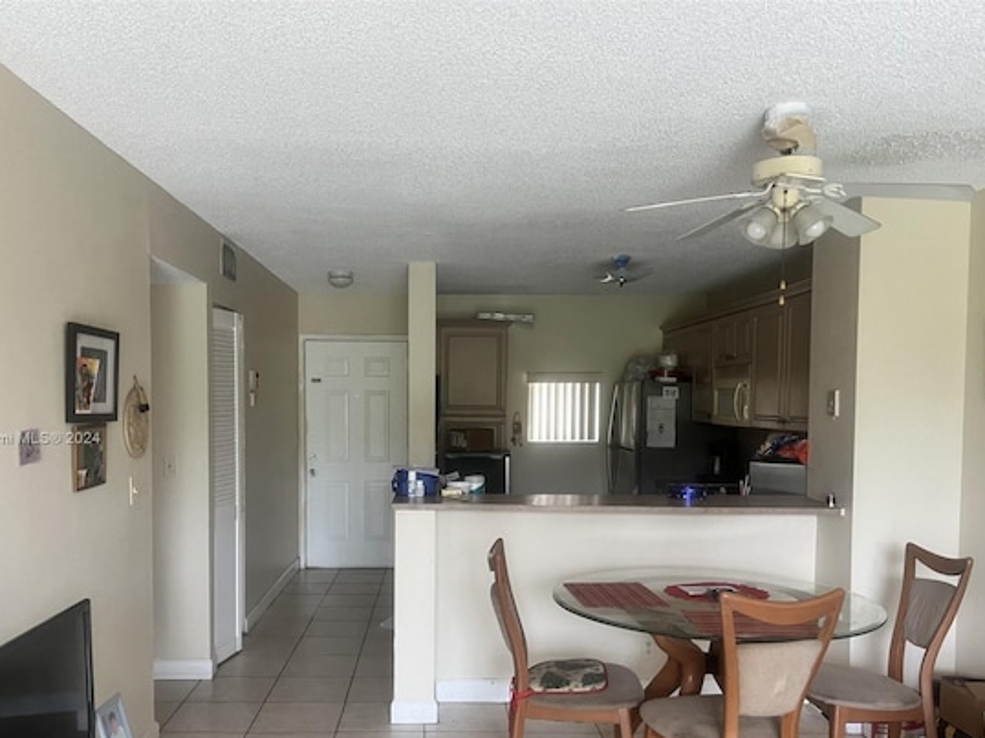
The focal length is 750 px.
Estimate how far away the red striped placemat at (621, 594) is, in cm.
285.7
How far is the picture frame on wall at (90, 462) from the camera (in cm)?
249.2
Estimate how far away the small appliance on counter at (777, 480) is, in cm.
399.4
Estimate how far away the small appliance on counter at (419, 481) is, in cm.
358.4
